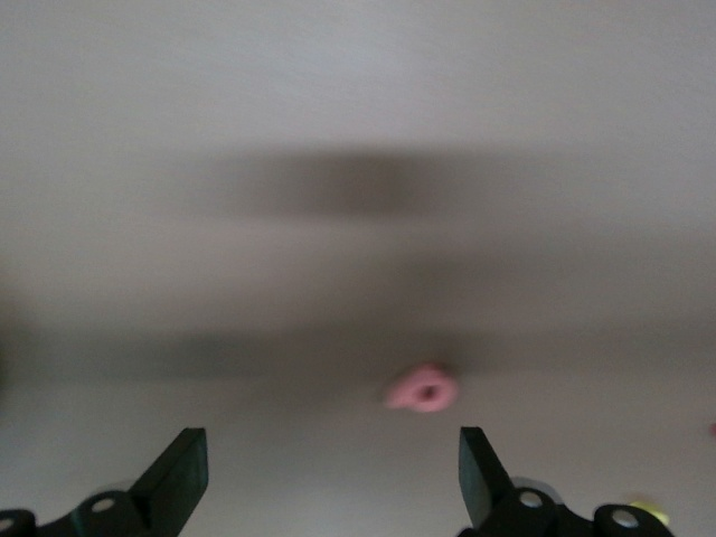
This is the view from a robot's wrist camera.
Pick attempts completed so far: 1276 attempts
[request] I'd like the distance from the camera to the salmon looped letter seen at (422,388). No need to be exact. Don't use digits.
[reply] twenty-four centimetres
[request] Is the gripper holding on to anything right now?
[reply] No, nothing
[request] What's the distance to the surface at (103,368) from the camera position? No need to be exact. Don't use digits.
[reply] twenty-four centimetres
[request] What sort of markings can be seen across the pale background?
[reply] Blurry, dark horizontal bands
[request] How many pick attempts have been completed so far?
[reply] So far, 1276 pick attempts have been completed.
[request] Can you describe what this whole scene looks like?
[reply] Two dark gripper fingers reach in from the bottom of a blurry view of a pale grey surface. A small pink piece with a hole in it sits beyond them, and a bit of something yellow peeks out by the right finger. Soft dark shadows stretch across the background.
